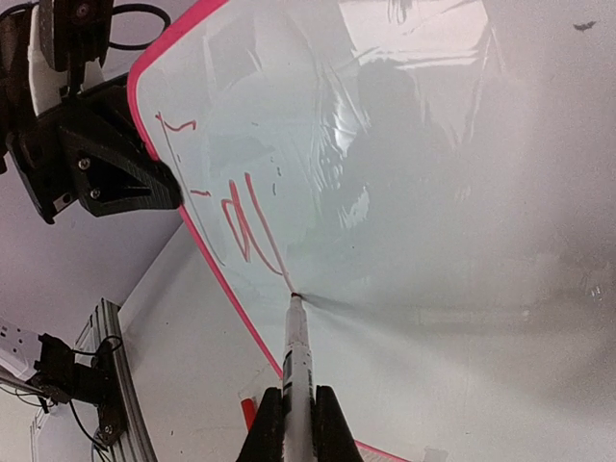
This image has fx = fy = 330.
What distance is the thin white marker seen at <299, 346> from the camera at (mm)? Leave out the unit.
112
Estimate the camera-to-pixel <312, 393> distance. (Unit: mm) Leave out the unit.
92
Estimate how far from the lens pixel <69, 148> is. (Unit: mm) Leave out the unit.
149
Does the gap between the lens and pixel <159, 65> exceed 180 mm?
no
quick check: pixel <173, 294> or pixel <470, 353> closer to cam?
pixel <470, 353>
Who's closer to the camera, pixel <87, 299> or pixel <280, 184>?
pixel <280, 184>
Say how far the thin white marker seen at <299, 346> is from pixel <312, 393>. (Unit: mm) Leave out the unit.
22
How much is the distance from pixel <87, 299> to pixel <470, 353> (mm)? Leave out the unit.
690
